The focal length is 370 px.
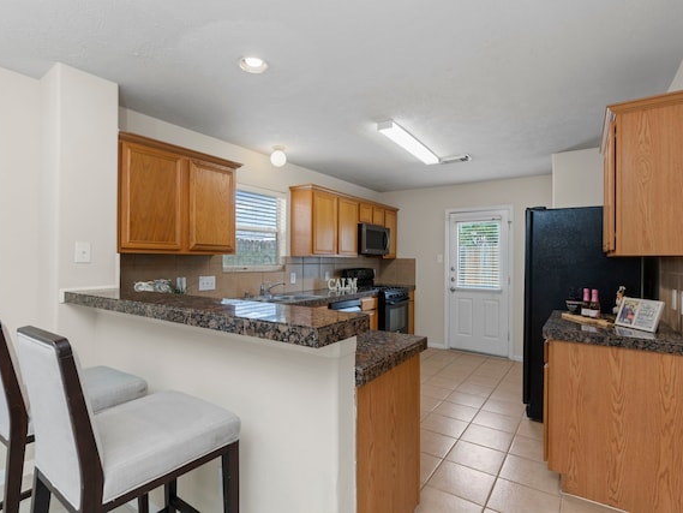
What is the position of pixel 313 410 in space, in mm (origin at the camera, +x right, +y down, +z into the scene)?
(-98, 544, 1305)

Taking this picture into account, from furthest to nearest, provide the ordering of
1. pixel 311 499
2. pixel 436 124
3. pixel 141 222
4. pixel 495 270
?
pixel 495 270 > pixel 436 124 > pixel 141 222 > pixel 311 499

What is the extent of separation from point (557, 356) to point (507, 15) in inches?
69.6

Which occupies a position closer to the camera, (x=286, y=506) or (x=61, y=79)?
(x=286, y=506)

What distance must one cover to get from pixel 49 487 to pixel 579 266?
3.23 metres

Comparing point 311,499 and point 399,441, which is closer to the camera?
point 311,499

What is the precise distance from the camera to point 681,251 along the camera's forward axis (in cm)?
179

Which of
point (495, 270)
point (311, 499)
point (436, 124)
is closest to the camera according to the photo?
point (311, 499)

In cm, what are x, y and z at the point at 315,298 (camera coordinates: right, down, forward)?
(-27, 42, 372)

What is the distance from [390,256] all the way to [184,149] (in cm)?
367

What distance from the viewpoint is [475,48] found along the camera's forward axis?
1.92 meters

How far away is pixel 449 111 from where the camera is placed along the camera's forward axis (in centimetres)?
272

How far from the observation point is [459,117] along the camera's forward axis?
2.84 m

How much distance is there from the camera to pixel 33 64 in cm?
208

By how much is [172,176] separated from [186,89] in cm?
61

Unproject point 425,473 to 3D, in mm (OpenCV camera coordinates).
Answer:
(513, 1330, 2268)

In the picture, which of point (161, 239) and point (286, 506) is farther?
point (161, 239)

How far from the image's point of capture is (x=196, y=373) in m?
1.68

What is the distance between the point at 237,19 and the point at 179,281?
2.06 m

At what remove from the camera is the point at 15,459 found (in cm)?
131

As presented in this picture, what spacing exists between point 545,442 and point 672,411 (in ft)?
2.45

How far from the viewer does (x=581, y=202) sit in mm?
3616

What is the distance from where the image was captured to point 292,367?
1.36m
